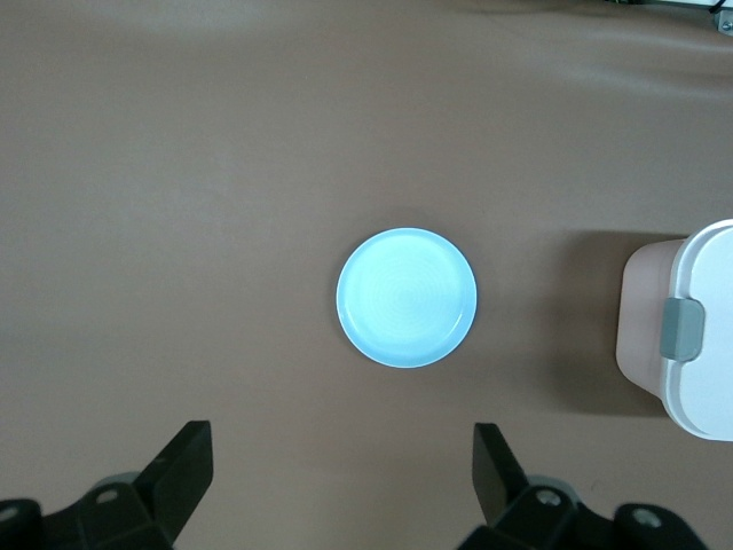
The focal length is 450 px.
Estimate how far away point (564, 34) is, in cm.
59.1
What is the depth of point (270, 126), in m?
0.584
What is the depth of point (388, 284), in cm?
60.0
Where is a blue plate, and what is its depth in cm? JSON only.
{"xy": [406, 291], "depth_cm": 60.1}
